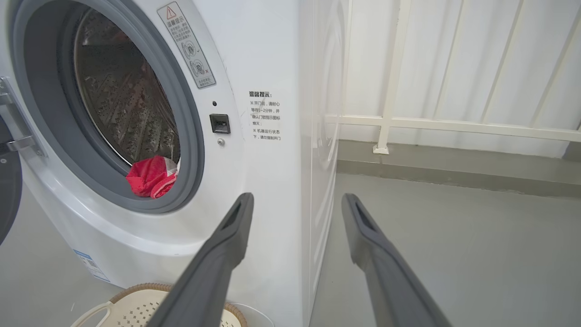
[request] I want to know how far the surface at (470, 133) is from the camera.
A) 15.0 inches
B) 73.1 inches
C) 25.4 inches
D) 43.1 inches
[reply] D
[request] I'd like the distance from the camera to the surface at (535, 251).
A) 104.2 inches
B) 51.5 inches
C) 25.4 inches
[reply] C
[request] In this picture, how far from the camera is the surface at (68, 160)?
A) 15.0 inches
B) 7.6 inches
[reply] A
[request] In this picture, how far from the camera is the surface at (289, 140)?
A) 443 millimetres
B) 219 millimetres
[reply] B
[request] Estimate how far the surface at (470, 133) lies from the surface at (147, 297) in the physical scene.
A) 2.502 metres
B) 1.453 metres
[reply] B
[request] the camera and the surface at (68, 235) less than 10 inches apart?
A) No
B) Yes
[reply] A
